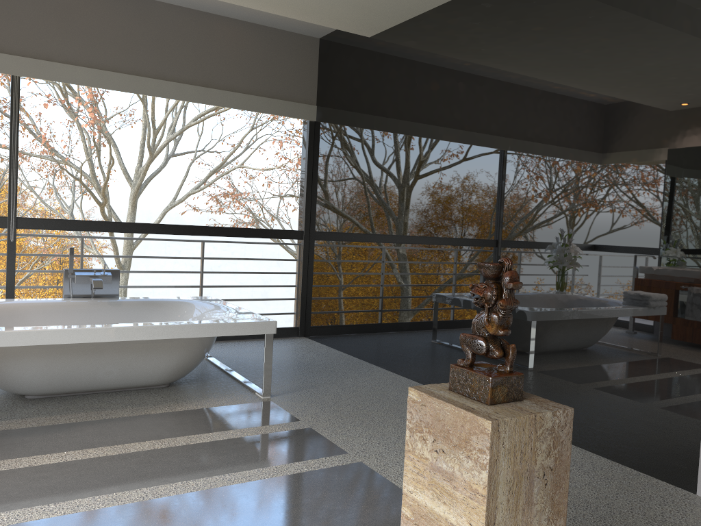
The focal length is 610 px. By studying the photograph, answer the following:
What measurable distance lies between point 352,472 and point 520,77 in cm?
252

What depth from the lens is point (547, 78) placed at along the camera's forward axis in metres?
3.55

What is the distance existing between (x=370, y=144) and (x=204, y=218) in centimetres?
293

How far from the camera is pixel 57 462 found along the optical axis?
2754 mm

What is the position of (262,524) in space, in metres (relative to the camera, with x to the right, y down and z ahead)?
(-0.33, 1.01, 2.28)

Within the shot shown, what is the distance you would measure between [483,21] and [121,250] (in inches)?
182

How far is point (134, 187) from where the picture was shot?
1752cm

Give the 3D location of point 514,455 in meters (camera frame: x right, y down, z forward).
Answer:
(0.39, 0.48, 1.46)

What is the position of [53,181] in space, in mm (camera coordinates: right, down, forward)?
(-9710, -2450, 19816)

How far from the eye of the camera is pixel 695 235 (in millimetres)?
2794

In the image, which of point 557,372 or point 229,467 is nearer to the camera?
point 229,467

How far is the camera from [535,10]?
364 centimetres

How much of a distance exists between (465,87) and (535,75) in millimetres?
632

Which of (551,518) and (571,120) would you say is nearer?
(551,518)

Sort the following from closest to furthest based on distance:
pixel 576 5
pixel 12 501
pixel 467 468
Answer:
1. pixel 467 468
2. pixel 12 501
3. pixel 576 5

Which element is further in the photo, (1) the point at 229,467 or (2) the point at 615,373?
(2) the point at 615,373

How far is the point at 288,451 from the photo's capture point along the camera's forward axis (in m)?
3.03

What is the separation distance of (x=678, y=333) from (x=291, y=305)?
580 cm

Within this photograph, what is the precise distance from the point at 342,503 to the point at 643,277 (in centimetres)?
182

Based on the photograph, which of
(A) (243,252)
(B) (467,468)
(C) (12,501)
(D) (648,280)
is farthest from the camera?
(A) (243,252)

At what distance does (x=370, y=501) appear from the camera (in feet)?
8.28

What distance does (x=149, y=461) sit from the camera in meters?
2.82

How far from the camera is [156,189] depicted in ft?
23.0
